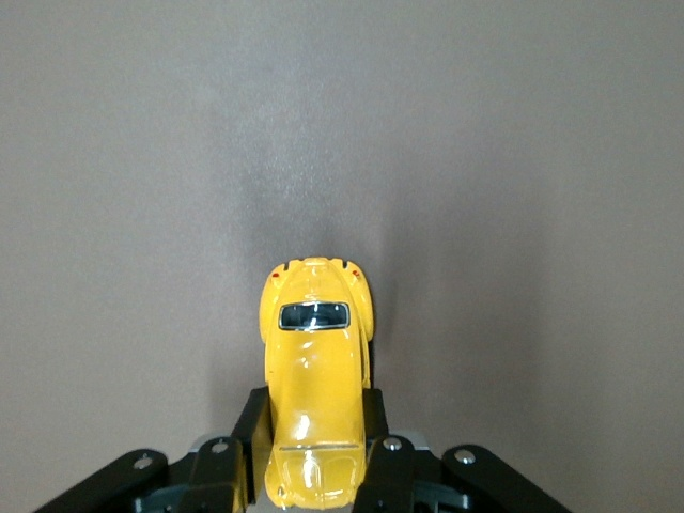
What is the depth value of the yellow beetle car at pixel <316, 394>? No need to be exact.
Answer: Looks like 15 cm.
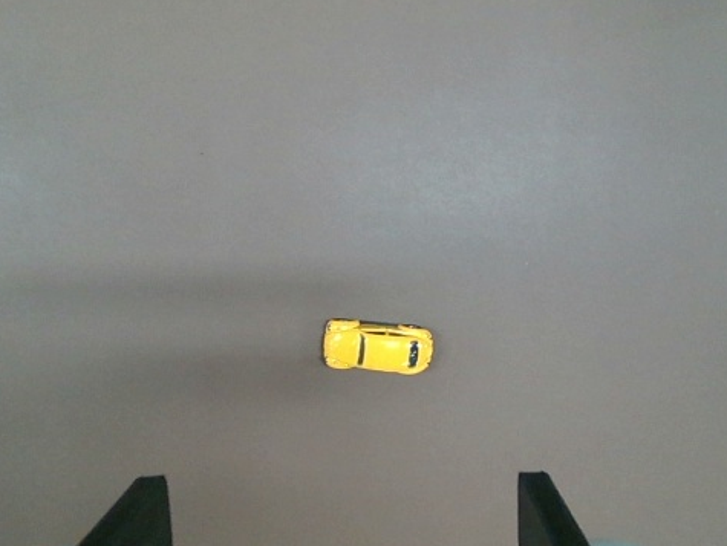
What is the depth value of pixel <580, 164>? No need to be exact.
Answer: Looks like 58 cm.
